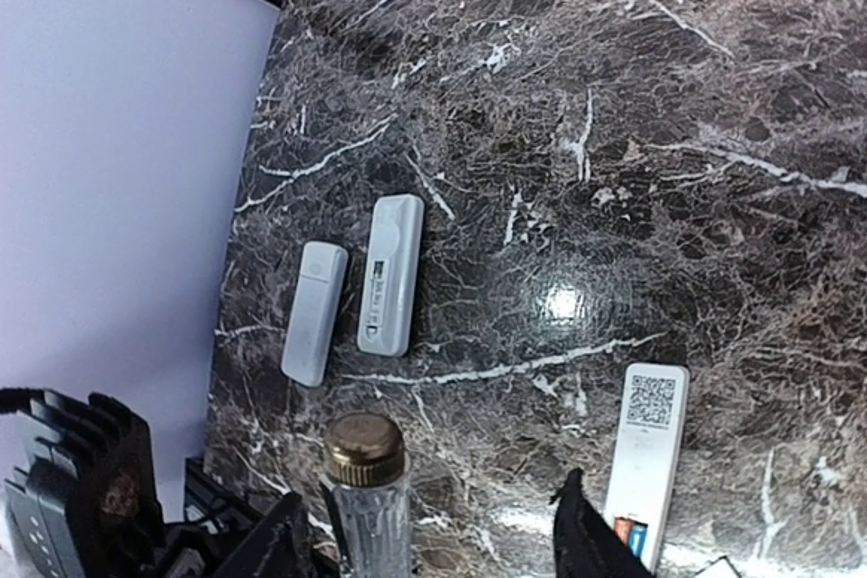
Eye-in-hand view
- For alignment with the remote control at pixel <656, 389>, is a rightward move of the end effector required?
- yes
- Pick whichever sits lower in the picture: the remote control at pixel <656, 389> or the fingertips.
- The fingertips are lower in the picture.
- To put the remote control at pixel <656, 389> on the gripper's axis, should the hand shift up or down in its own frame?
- It's down.
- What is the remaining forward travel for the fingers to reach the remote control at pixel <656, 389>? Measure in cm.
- About 14.0 centimeters along the axis.
